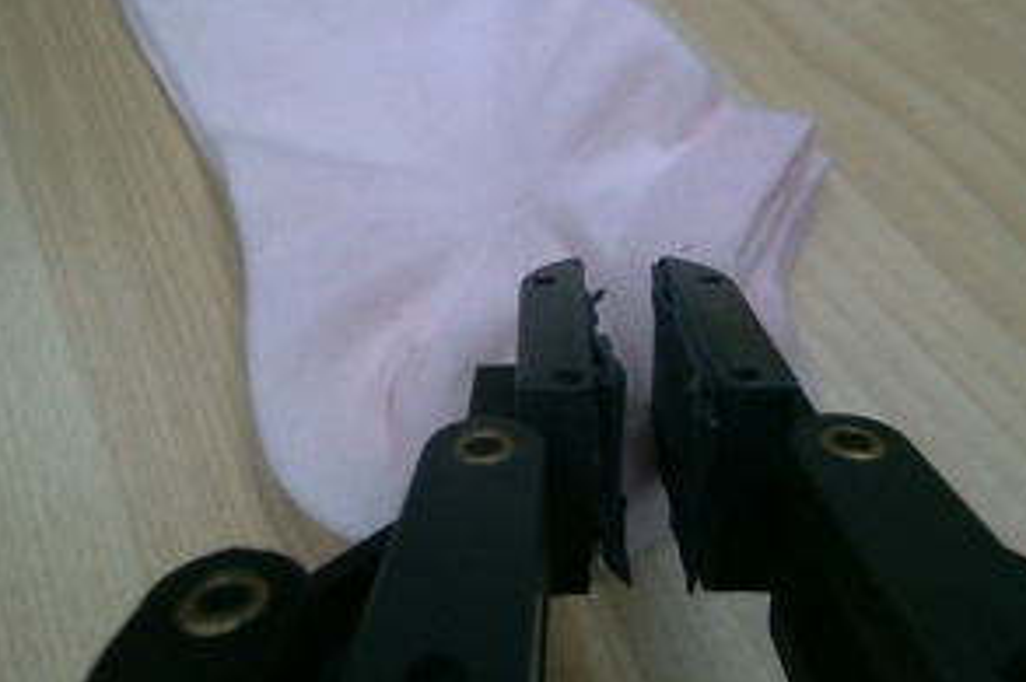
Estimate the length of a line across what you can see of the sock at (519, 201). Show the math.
Actual size ≈ 10.3 cm
Edges: (232, 201), (821, 201)
Apparent size = 821 − 232 = 589 px
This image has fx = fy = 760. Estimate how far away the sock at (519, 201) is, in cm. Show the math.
Depth = focal length × actual size ÷ apparent size = 760 × 10.3 ÷ 589 = 13.3 cm
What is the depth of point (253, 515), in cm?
10.6
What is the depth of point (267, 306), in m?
0.105
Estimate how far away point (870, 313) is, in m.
0.130
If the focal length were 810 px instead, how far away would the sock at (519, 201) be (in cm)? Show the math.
Depth = focal length × actual size ÷ apparent size = 810 × 10.3 ÷ 589 = 14.2 cm
